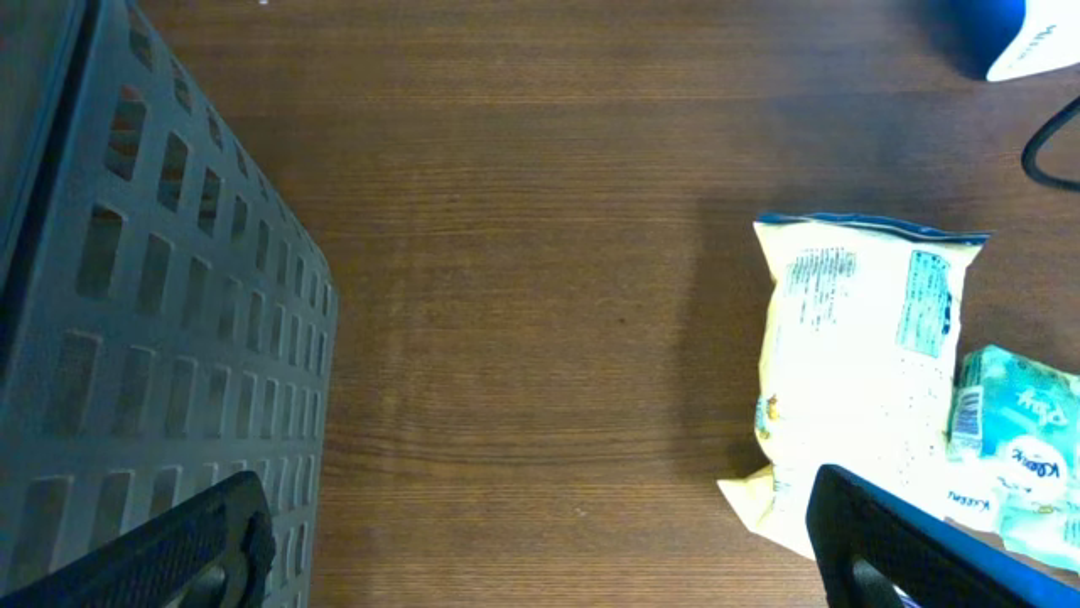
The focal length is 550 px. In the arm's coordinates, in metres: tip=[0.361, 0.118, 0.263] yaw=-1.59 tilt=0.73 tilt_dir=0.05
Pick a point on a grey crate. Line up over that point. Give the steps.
Grey crate: pixel (152, 338)
Where the gripper would land: (563, 469)
Offset right in the image ≈ -0.128 m
Offset up in the image ≈ 0.042 m
Image right, in the arm's axes = (cos(yaw), sin(yaw)) = (cos(-1.59), sin(-1.59)) = (-0.019, -1.000)
Image up, in the arm's axes = (-sin(yaw), cos(yaw)) = (1.000, -0.019)
Move = offset right × image right + offset up × image up = -0.128 × (-0.019, -1.000) + 0.042 × (1.000, -0.019) = (0.044, 0.127) m
Target = tip + move = (0.361, 0.118) + (0.044, 0.127) = (0.405, 0.245) m
Distance to move = √(0.044² + 0.127²) = 0.134 m
Already lined up (within 0.02 m)? 0.134 ≥ 0.02, so no
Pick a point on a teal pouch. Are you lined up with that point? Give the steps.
Teal pouch: pixel (1021, 421)
Where the gripper would land: (563, 469)
Offset right in the image ≈ 0.257 m
Offset up in the image ≈ 0.029 m
Image right, in the arm's axes = (cos(yaw), sin(yaw)) = (cos(-1.59), sin(-1.59)) = (-0.019, -1.000)
Image up, in the arm's axes = (-sin(yaw), cos(yaw)) = (1.000, -0.019)
Move = offset right × image right + offset up × image up = 0.257 × (-0.019, -1.000) + 0.029 × (1.000, -0.019) = (0.024, -0.258) m
Target = tip + move = (0.361, 0.118) + (0.024, -0.258) = (0.385, -0.140) m
Distance to move = √(0.024² + (-0.258)²) = 0.259 m
Lined up (within 0.02 m)? 0.259 ≥ 0.02, so no
